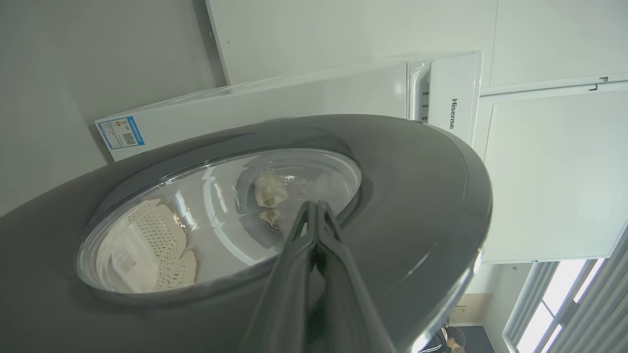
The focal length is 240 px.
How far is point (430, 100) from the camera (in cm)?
40.6
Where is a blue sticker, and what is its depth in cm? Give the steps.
Position in the image: (118, 129)
Endpoints: (118, 118), (123, 147)
Apparent size = sqrt((123 - 118)^2 + (147 - 118)^2) = 29 px
True size ≈ 6.3 cm
Distance from the camera = focal length * true size / apparent size = 240 * 6.3 / 29 = 52.1 cm
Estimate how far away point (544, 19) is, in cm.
73.9
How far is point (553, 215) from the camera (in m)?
1.090
